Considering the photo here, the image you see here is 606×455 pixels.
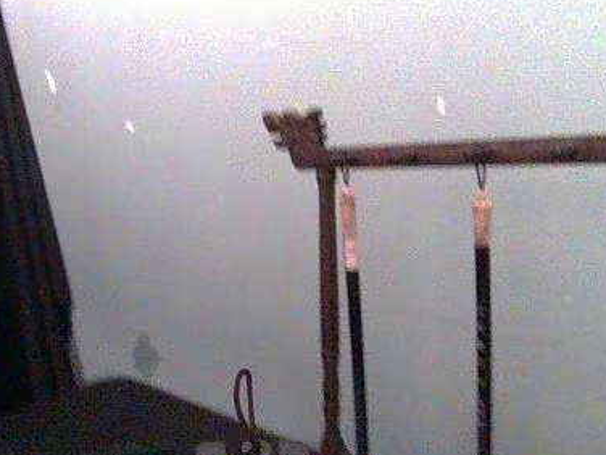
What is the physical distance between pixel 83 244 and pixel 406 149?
0.69m

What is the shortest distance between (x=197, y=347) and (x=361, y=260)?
0.30m

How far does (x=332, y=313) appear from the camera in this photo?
42.7 centimetres

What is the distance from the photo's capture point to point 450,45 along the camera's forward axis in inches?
20.16

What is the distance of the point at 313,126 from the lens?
410mm

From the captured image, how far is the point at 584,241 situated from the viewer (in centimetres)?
47.9

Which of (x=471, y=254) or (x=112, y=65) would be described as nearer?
(x=471, y=254)

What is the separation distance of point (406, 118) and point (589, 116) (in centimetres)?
14.0

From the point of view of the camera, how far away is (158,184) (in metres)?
0.78

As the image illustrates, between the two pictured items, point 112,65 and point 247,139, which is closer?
point 247,139

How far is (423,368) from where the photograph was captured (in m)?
0.59

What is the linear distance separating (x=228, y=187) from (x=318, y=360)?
21.2 centimetres

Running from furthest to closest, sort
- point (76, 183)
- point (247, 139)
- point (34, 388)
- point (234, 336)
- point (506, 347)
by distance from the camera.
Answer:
point (34, 388), point (76, 183), point (234, 336), point (247, 139), point (506, 347)

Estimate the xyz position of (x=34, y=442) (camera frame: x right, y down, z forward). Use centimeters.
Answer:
(-33.2, 26.7, 74.0)

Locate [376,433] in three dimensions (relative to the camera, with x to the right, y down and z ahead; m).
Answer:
(0.072, 0.206, 0.639)

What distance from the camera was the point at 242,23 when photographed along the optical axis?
64.1 centimetres

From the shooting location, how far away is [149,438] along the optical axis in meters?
0.73

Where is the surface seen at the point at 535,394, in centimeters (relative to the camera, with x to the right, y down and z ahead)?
(18.4, 13.4, 52.6)

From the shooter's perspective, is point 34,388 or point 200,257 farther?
point 34,388

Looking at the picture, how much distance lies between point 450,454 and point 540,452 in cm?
8.5

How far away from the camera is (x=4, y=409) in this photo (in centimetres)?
95.8

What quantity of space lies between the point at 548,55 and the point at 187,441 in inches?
21.22

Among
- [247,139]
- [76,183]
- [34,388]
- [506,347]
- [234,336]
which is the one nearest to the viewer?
[506,347]
